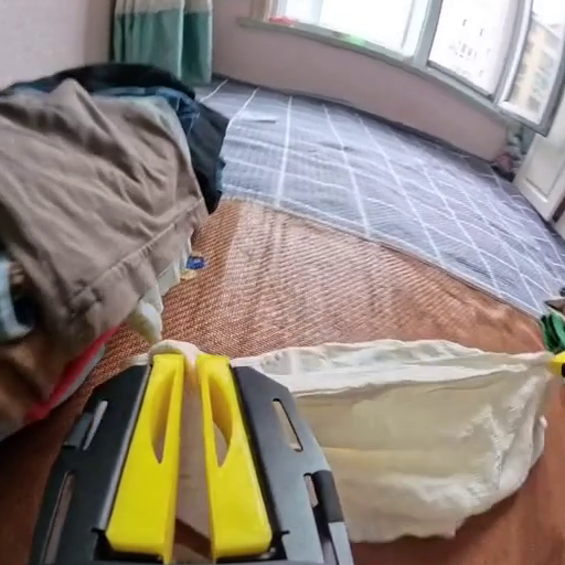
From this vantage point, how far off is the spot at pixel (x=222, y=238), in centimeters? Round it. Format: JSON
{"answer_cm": 106}
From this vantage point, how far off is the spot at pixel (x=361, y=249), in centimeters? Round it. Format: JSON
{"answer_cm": 130}
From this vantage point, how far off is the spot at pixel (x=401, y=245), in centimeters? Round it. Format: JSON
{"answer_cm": 147}
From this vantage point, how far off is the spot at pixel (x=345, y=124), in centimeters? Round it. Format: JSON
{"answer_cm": 317}
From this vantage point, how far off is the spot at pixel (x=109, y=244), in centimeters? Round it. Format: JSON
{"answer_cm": 29}
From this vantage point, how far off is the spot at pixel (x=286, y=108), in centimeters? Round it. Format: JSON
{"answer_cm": 304}
